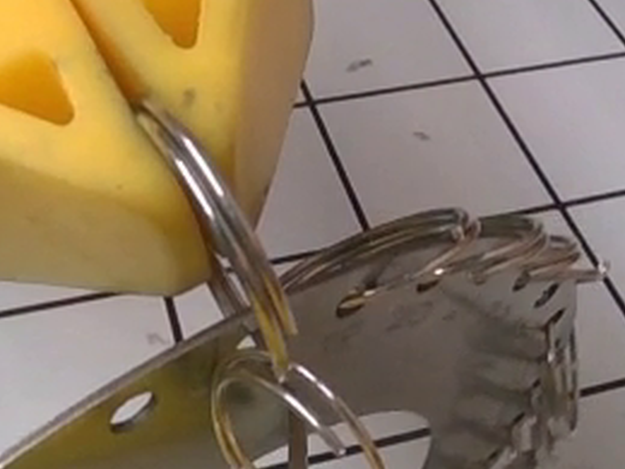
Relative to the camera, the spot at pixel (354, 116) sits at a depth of 0.509 m.
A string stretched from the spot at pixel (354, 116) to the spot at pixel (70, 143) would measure 0.449 m.
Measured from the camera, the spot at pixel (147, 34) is 0.068 m away.
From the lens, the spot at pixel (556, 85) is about 0.538 m away.
